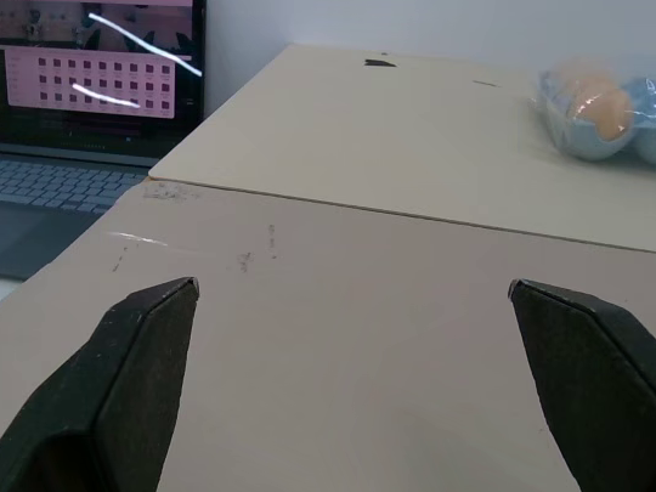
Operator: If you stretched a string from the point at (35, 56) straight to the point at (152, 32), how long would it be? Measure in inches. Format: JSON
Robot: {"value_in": 6.7}
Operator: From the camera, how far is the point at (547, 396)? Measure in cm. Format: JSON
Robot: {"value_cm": 8.8}
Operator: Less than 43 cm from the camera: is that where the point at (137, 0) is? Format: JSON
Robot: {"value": false}
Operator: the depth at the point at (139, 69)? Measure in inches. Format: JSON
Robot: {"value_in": 24.6}
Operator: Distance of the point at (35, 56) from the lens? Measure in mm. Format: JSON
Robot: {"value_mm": 635}
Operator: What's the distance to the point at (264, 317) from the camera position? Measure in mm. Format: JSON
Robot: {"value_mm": 194}
